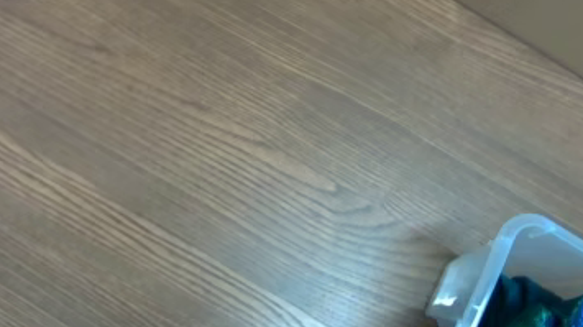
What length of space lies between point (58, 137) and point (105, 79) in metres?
0.071

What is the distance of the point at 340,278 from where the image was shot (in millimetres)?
502

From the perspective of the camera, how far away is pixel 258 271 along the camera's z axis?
0.493 metres

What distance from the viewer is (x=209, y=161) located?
51.6 centimetres

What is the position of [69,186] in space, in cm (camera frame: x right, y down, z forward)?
(-20.3, 2.2, 49.3)

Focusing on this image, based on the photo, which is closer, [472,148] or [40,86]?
[40,86]

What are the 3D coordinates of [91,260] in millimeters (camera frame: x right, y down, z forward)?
(-179, 87, 478)

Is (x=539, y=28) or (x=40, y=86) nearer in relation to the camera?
(x=40, y=86)

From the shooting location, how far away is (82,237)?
0.483m

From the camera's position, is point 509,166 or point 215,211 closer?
point 215,211

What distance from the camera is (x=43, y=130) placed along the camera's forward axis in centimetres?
50.4

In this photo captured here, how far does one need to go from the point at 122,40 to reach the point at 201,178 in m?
0.160

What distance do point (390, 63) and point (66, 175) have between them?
1.116 ft

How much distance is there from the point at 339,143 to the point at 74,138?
252 mm

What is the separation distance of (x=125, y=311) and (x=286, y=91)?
26.0cm

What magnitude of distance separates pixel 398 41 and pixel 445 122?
10.1cm

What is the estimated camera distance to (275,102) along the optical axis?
1.774 feet

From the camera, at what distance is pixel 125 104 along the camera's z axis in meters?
0.521

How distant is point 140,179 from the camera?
503mm

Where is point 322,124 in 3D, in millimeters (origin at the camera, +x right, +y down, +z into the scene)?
(32, -39, 541)

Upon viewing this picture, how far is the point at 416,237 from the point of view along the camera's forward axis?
522mm
